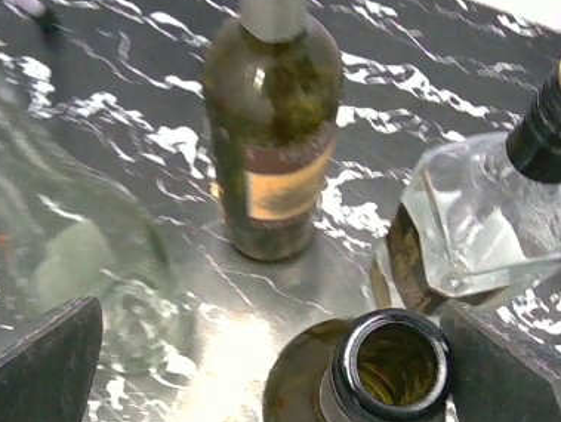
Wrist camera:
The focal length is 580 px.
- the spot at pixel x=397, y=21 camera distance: 55 centimeters
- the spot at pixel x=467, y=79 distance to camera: 52 centimeters
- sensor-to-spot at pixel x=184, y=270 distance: 44 centimeters
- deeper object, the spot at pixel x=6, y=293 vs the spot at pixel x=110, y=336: the spot at pixel x=6, y=293
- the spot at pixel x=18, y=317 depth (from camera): 42 centimeters
